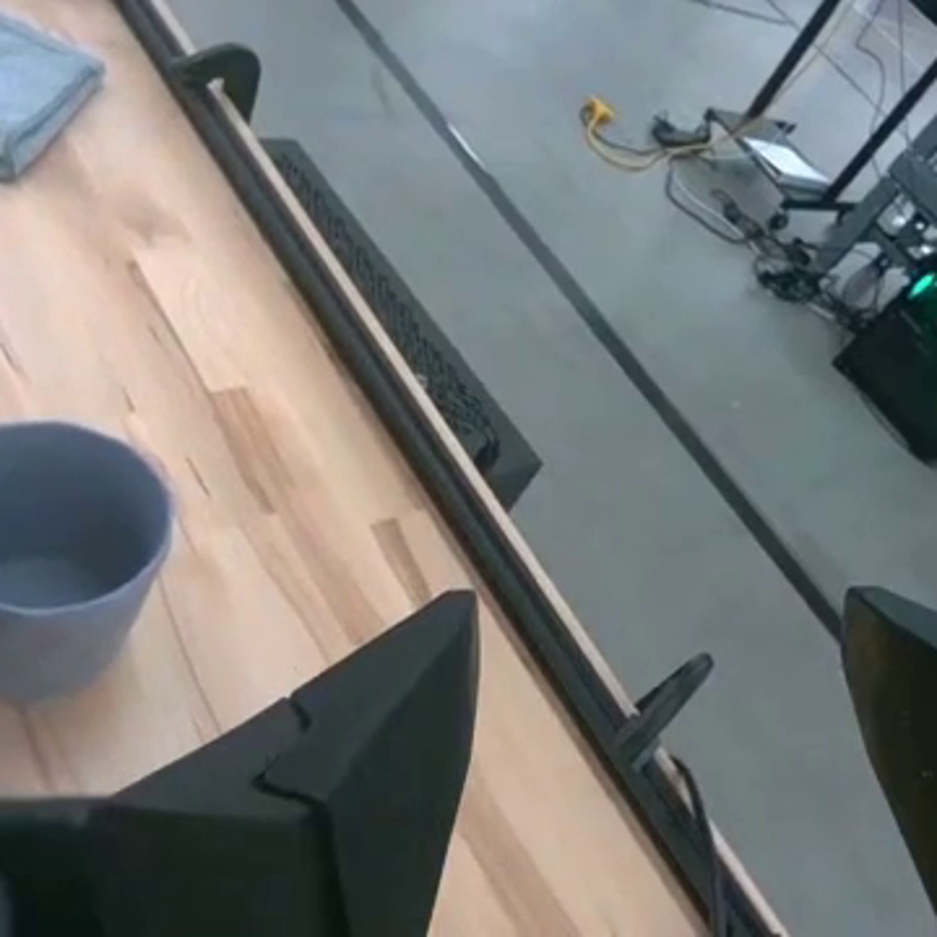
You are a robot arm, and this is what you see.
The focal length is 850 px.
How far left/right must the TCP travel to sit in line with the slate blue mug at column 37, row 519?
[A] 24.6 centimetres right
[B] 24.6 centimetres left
B
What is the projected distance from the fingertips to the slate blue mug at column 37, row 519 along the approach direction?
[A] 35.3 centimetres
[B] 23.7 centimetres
B
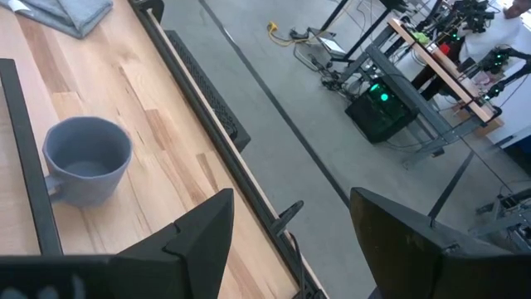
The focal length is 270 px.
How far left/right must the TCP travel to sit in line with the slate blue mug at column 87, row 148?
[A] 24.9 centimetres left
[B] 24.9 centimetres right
A
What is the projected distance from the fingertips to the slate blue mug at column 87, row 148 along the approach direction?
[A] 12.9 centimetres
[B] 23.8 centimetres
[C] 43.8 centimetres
B
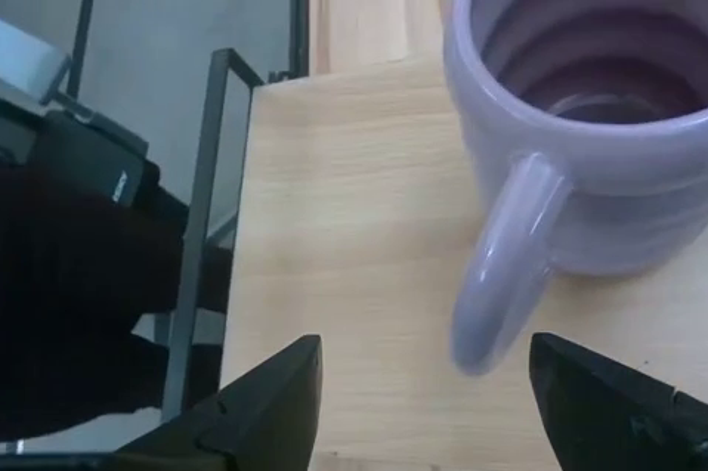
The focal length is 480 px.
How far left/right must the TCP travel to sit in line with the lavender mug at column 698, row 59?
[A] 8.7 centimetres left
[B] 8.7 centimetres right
B
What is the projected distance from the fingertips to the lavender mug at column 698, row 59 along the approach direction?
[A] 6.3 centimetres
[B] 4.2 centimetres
A
